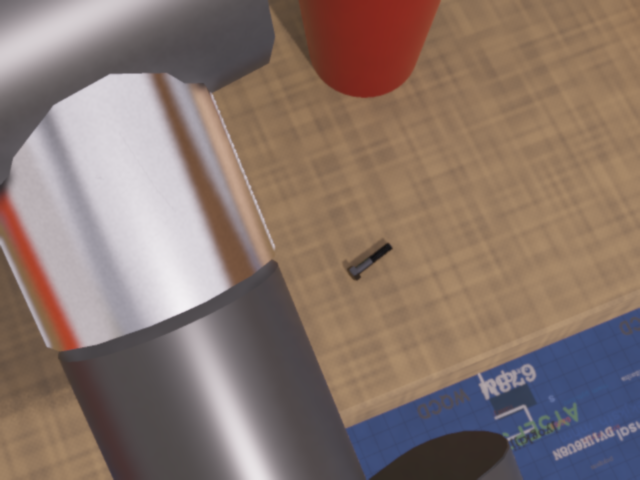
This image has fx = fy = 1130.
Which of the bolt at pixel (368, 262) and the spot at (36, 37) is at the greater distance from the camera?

The bolt at pixel (368, 262) is the more distant one.

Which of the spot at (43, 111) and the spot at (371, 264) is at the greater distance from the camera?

The spot at (371, 264) is the more distant one.

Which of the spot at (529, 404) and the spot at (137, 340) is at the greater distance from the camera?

The spot at (529, 404) is the more distant one.

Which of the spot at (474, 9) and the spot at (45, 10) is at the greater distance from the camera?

The spot at (474, 9) is the more distant one.

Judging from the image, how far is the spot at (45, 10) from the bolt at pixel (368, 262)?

It comes to 11.9 in.

